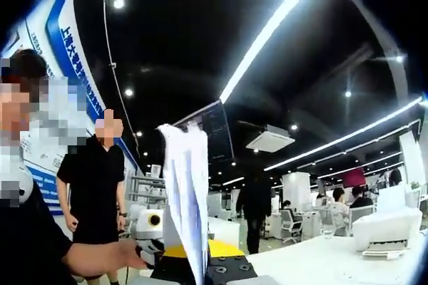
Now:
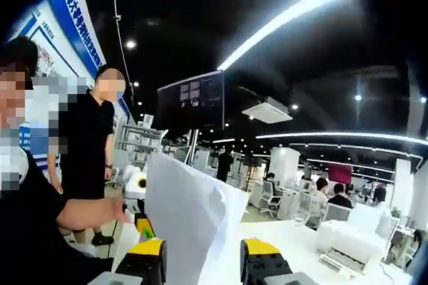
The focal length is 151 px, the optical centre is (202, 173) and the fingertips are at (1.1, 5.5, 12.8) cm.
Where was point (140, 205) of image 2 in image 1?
[157, 244]
